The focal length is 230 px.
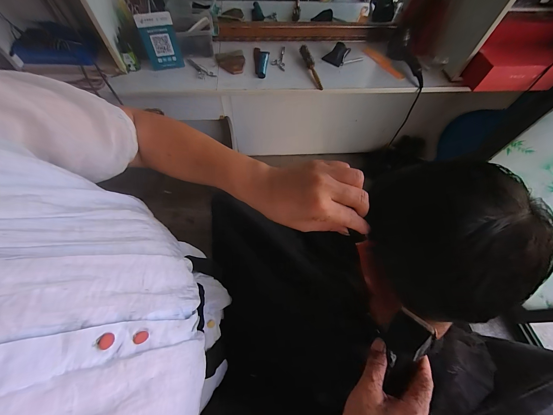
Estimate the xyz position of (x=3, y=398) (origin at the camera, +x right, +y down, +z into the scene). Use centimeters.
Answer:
(-13.9, 9.7, 11.8)

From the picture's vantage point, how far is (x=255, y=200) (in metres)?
0.255

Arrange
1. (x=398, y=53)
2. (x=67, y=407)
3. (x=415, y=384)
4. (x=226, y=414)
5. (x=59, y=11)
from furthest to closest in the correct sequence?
(x=398, y=53), (x=59, y=11), (x=226, y=414), (x=415, y=384), (x=67, y=407)

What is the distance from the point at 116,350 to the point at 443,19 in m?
1.355

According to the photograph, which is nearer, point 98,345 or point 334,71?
point 98,345

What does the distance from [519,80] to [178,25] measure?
4.370ft

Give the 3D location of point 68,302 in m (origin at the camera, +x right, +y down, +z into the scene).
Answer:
(-0.136, 0.062, 0.151)

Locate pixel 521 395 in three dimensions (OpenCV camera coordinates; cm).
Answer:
(35.6, 27.3, 33.9)

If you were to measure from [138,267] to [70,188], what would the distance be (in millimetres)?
86

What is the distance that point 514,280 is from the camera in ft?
0.677

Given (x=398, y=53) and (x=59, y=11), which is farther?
(x=398, y=53)

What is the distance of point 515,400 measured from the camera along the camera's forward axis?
0.334 m

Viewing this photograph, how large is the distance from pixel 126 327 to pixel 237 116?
950 millimetres

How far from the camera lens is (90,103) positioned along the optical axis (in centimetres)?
23.8

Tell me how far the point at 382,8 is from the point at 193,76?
37.14 inches

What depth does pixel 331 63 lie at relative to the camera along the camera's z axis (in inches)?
38.45

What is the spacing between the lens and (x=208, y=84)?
0.886m

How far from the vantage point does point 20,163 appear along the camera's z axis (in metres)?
0.165

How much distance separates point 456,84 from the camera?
0.932 metres

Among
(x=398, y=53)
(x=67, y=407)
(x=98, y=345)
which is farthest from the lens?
(x=398, y=53)

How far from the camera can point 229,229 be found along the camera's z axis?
1.818 ft

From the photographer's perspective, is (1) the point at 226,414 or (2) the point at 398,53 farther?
(2) the point at 398,53

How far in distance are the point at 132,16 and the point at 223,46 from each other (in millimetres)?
350
